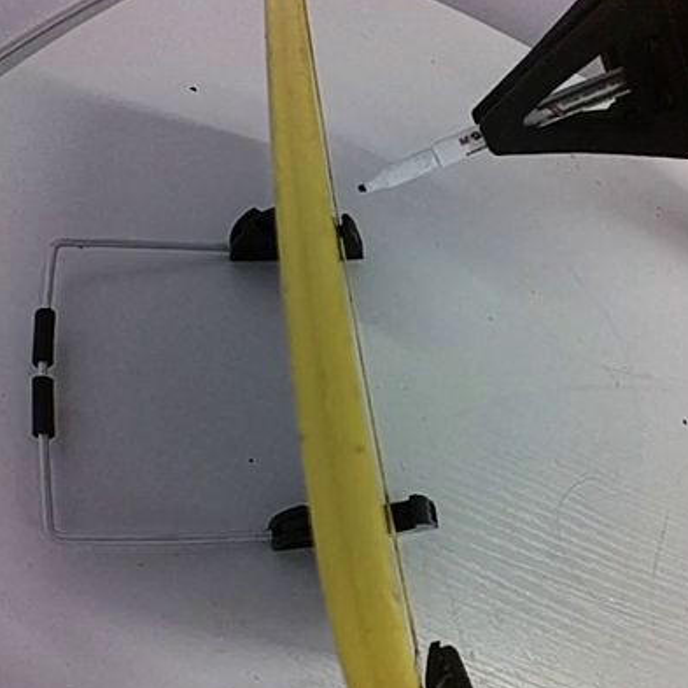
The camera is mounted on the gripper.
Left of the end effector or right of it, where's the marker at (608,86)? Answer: right
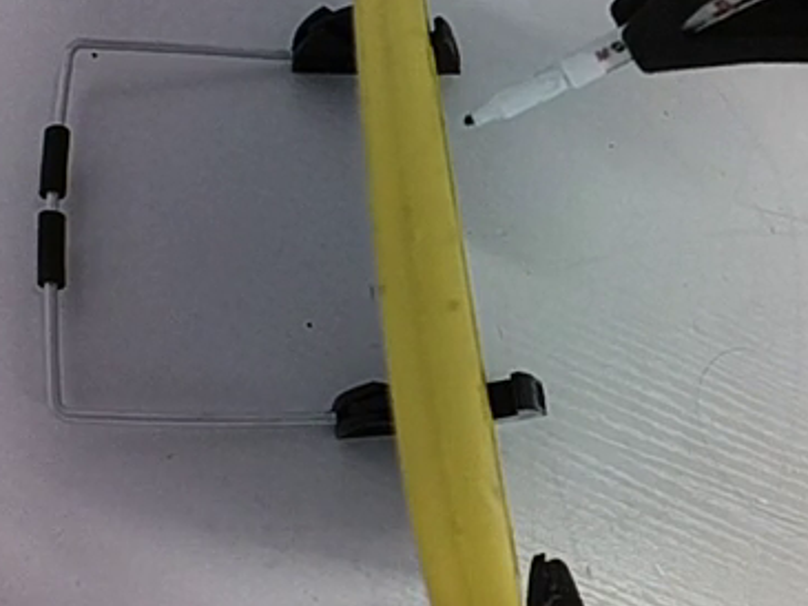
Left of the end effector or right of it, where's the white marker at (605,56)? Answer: right
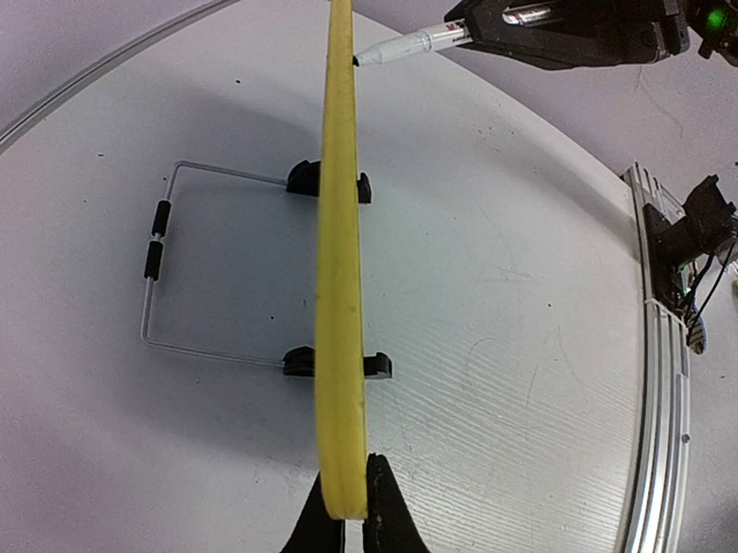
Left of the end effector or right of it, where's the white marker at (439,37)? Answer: right
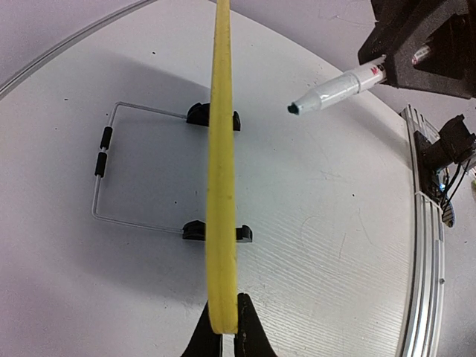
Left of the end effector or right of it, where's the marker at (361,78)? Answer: right
